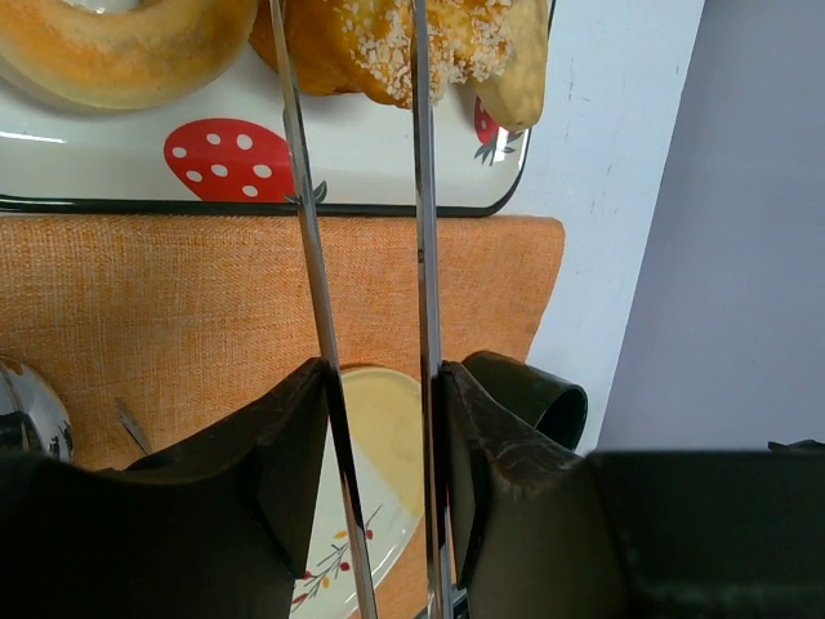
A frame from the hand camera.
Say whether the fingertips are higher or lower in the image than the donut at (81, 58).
Lower.
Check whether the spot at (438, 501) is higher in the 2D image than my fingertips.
No.
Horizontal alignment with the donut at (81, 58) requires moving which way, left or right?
Left.
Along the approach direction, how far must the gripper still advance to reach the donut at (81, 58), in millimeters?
Around 71 mm.
